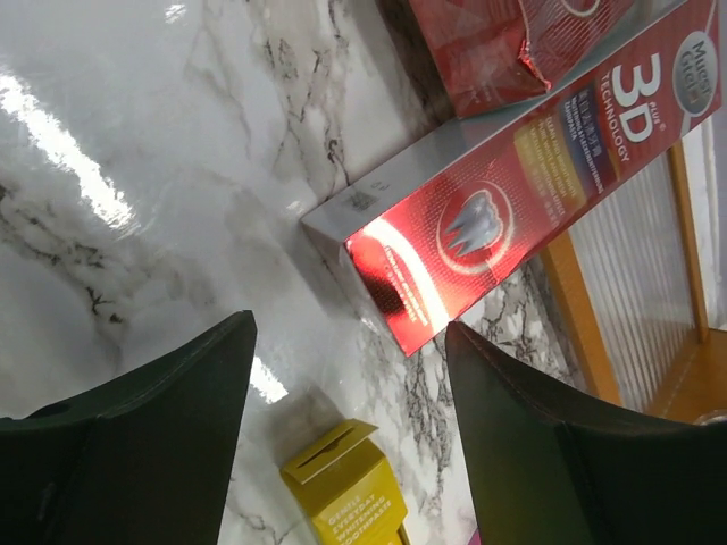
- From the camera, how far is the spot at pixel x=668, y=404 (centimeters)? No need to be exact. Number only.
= 40
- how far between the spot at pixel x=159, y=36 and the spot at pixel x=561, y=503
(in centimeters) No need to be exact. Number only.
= 16
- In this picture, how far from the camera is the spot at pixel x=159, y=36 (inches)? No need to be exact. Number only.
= 5
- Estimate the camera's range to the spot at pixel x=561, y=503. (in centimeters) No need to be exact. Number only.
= 6
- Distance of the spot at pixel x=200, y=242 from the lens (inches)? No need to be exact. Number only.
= 6
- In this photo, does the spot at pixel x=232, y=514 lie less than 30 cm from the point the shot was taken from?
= Yes.
